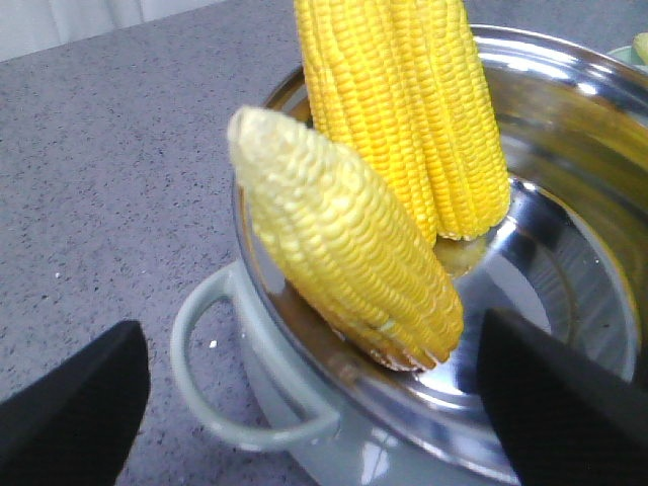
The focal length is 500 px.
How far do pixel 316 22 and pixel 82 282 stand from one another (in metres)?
0.233

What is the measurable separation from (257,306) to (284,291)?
1.4cm

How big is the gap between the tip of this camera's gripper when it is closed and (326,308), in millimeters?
51

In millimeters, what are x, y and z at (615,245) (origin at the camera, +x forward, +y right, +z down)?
(288, 172, 13)

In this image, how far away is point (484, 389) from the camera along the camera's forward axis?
11.8 centimetres

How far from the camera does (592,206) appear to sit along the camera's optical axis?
301mm

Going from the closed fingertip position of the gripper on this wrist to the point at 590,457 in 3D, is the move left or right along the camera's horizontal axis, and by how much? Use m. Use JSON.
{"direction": "right", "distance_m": 0.042}

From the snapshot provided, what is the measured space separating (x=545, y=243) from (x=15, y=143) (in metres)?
0.411

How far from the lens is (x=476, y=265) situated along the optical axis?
321 mm

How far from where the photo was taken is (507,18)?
0.567 meters

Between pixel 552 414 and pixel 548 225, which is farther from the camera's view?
pixel 548 225

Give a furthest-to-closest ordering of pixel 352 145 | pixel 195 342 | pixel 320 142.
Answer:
1. pixel 195 342
2. pixel 352 145
3. pixel 320 142

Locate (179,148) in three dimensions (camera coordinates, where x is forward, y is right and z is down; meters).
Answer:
(0.421, -0.111, -0.062)

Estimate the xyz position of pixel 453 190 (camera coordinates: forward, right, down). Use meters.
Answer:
(0.273, 0.076, -0.017)

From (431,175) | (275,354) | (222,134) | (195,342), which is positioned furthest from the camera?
(222,134)

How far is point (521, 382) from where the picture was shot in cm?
10.0

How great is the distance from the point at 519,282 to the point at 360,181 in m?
0.218

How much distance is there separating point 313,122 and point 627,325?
0.197 m

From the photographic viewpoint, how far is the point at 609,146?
0.283 metres

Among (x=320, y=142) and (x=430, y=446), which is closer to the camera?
(x=320, y=142)

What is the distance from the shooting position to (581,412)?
0.079 m

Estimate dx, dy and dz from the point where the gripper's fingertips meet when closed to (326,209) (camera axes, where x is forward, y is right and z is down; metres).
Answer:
(0.014, 0.004, -0.034)

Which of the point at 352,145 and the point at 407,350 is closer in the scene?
the point at 407,350

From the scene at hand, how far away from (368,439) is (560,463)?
0.093 m

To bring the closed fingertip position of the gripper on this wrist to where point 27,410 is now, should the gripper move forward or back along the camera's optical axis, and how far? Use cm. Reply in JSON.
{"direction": "back", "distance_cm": 4.1}

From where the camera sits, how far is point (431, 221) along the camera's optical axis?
0.860ft

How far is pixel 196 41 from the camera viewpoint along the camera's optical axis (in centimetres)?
51.7
